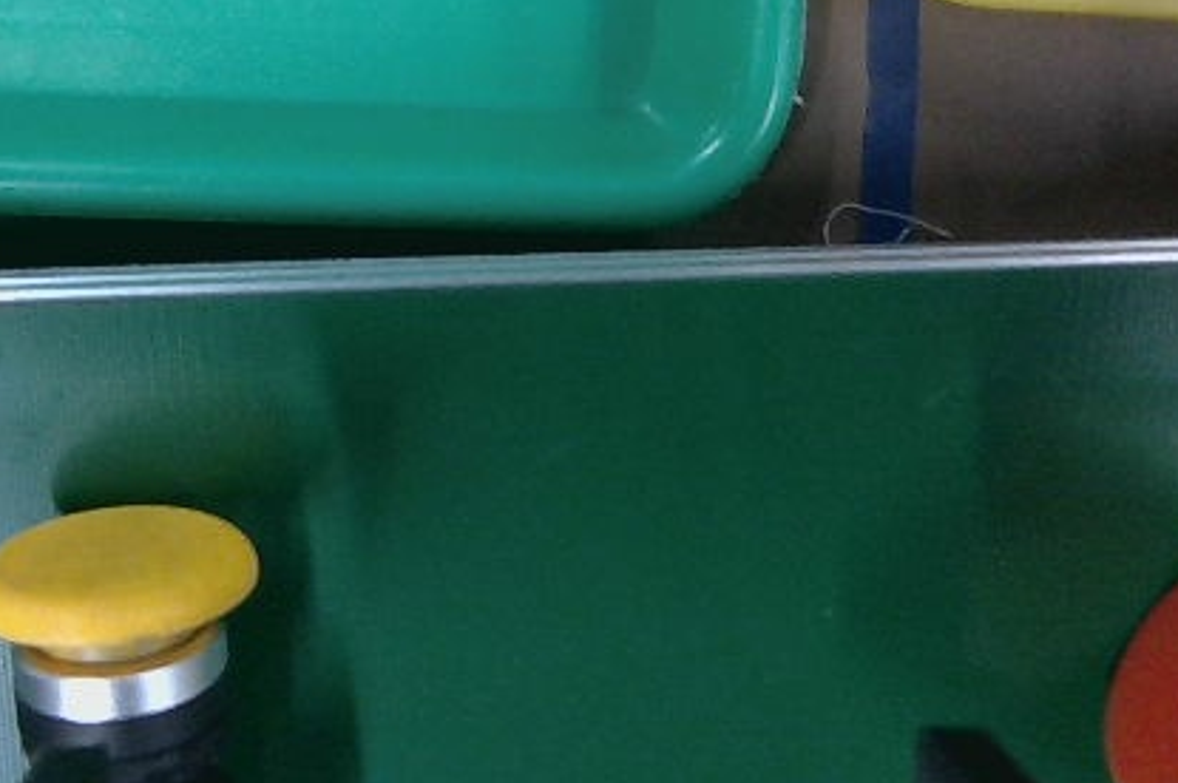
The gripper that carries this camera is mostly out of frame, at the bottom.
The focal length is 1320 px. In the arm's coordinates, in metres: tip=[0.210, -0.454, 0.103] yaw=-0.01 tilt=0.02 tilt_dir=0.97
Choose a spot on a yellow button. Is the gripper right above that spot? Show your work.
Yellow button: at (106, 585)
Going straight down, the gripper lands at: (486, 658)
Gap right in the picture ≈ -0.051 m
Gap up in the picture ≈ 0.019 m
Picture right, in the arm's axes = (cos(yaw), sin(yaw)) = (cos(-0.01), sin(-0.01)) = (1.000, -0.010)
Picture up, in the arm's axes = (-sin(yaw), cos(yaw)) = (0.010, 1.000)
Move = gap right * picture right + gap up * picture up = -0.051 * (1.000, -0.010) + 0.019 * (0.010, 1.000) = (-0.051, 0.020) m
New position = tip + move = (0.210, -0.454) + (-0.051, 0.020) = (0.159, -0.434) m
Distance to move = sqrt((-0.051)^2 + 0.020^2) = 0.055 m
Lined up (within 0.02 m)? 0.055 >= 0.02, so no
